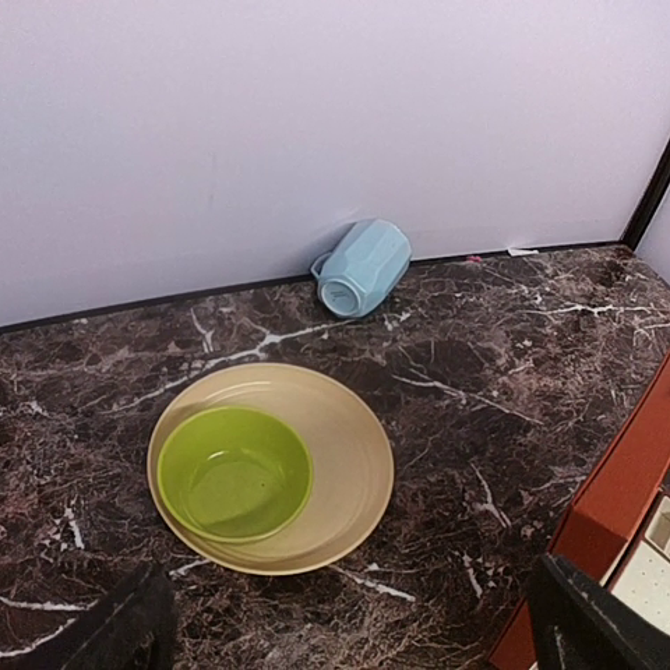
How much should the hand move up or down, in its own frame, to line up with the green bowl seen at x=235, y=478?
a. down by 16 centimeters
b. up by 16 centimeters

a.

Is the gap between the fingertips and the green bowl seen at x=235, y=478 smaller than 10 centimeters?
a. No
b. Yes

a.

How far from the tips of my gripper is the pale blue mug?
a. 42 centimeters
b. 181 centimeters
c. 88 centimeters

a.

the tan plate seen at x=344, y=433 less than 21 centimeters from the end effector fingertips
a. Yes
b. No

b.

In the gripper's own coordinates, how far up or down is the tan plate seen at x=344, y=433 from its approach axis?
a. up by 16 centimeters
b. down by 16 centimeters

b.

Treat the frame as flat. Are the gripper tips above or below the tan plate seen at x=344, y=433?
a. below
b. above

a.

